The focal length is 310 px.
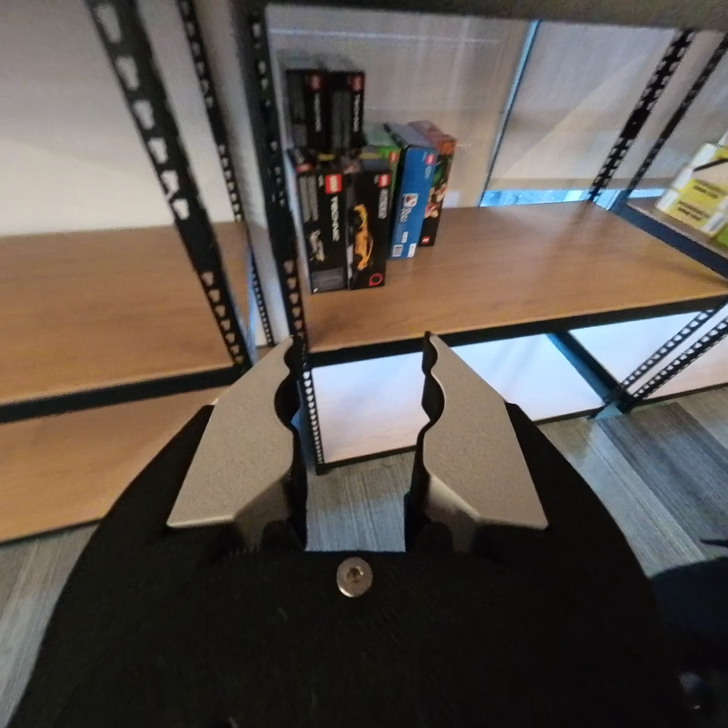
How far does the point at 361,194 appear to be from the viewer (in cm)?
59.2

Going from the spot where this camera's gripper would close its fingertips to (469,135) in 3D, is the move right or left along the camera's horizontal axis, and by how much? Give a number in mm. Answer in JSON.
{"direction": "right", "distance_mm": 334}

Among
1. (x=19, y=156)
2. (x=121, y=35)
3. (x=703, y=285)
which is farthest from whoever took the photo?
(x=703, y=285)

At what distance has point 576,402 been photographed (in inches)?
50.22

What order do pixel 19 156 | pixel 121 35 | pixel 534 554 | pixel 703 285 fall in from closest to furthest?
pixel 534 554
pixel 121 35
pixel 19 156
pixel 703 285

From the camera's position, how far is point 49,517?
0.92 meters

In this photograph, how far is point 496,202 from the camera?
1.24m

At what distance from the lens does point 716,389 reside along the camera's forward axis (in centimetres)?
145.3

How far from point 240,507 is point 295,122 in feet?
2.46

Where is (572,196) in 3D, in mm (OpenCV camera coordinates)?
(877, -703, 1283)

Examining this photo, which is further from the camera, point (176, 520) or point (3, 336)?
point (3, 336)

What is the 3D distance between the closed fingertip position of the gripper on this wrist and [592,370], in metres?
1.70

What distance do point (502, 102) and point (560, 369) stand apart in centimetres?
105.6

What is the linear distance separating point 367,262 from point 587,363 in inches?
53.15

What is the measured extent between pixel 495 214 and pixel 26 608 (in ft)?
6.14

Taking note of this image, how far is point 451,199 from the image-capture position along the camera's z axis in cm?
110.9

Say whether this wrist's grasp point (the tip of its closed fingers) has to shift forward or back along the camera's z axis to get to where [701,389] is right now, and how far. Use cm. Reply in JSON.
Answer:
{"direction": "forward", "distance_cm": 121.9}

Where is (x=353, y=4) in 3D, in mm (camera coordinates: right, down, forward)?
(-10, -342, 290)

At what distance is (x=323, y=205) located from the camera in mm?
595

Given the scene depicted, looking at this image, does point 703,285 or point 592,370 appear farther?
point 592,370

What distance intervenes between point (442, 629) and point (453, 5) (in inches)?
18.99

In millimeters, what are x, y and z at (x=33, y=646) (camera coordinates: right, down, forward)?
(-867, 741, 801)

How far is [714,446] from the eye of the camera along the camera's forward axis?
126.9cm

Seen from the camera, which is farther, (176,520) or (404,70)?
(404,70)

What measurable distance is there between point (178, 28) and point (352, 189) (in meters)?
0.55

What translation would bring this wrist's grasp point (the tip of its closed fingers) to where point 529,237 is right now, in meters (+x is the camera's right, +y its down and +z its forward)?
(0.533, -0.394, 0.831)

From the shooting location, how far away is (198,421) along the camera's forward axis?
0.283 feet
